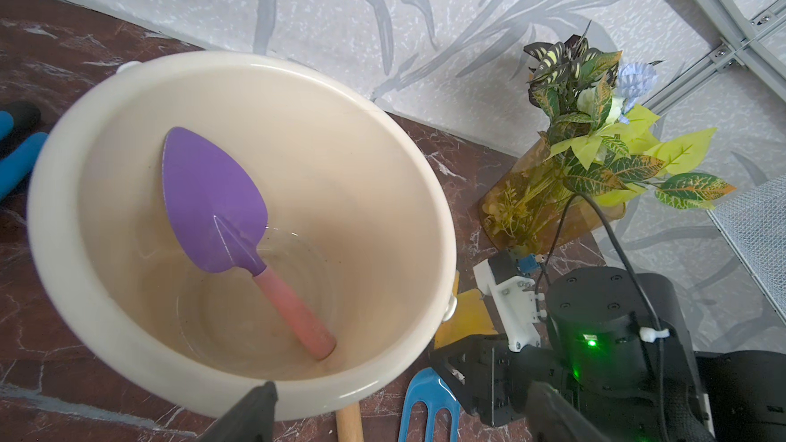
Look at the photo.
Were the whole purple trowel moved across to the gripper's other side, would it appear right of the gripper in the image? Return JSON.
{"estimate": "yes"}

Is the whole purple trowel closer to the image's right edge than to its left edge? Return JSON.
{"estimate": "no"}

